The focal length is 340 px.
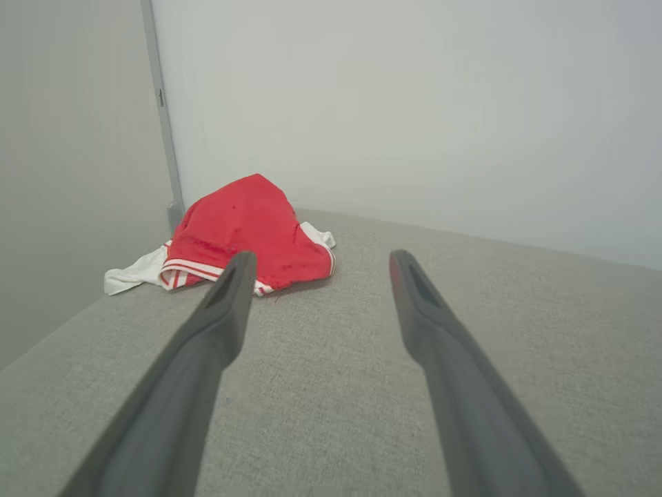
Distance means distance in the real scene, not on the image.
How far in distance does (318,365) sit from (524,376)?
161 mm

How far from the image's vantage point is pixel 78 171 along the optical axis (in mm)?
635

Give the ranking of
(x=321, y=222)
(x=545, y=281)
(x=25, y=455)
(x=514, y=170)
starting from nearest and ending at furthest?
(x=25, y=455), (x=545, y=281), (x=321, y=222), (x=514, y=170)

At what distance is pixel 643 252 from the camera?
1.956ft

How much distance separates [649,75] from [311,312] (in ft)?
2.06

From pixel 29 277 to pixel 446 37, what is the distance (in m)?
0.85

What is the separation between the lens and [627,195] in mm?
564

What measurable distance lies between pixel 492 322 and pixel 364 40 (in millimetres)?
541

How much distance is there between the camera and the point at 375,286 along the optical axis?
363 mm

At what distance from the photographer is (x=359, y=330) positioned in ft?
1.00

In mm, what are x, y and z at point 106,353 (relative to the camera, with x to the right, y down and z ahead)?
(-194, 90, 288)

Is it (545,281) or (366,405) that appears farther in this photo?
(545,281)

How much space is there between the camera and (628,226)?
0.59 m

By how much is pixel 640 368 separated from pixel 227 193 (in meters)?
0.46

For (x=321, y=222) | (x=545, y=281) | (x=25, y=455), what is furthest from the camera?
(x=321, y=222)

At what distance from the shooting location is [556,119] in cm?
55.1

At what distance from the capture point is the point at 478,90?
574mm

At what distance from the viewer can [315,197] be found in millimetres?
782

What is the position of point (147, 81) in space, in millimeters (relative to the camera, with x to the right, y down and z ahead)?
(-413, -376, 733)

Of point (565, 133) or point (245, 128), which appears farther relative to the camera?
point (245, 128)

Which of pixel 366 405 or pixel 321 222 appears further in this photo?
pixel 321 222

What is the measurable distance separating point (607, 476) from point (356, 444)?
0.510ft

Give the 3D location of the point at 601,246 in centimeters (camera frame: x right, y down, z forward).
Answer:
(51.1, -0.4, 61.7)
